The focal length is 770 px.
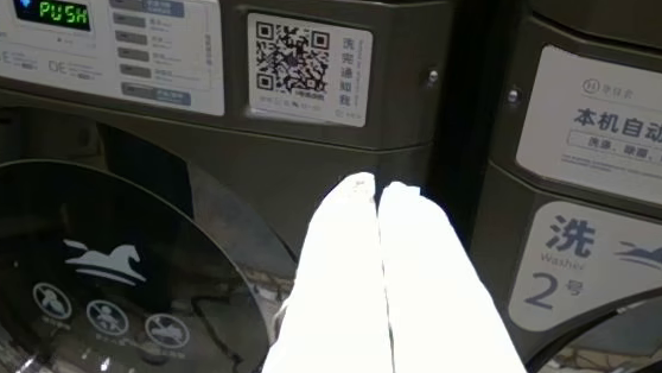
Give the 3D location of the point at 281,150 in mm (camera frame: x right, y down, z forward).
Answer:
(-44, -30, 684)

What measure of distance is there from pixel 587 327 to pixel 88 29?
504 mm

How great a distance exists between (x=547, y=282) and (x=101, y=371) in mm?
585

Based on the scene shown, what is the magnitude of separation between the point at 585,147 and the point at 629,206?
0.204 feet

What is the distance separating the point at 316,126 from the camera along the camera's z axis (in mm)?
661

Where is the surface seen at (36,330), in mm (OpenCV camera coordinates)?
(-375, 183, 962)

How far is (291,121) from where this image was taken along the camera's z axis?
663 millimetres

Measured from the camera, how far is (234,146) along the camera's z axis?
0.69m

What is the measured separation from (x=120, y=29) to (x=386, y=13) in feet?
0.72

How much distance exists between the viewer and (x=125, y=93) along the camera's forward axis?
2.234ft

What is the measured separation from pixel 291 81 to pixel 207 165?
12.7 centimetres

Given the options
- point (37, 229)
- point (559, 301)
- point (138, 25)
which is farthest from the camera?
point (37, 229)

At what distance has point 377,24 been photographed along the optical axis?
59.6cm

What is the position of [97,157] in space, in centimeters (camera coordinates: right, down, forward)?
(-22.6, -2.7, 74.9)

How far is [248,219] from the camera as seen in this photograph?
29.32 inches

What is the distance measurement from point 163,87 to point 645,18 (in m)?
0.38

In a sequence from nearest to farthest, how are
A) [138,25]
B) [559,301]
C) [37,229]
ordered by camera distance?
[138,25]
[559,301]
[37,229]

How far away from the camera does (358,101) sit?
639mm

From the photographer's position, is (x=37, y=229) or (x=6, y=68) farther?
(x=37, y=229)

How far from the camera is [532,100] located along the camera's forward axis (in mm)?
600

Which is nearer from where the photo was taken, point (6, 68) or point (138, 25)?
point (138, 25)

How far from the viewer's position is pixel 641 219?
0.62 metres
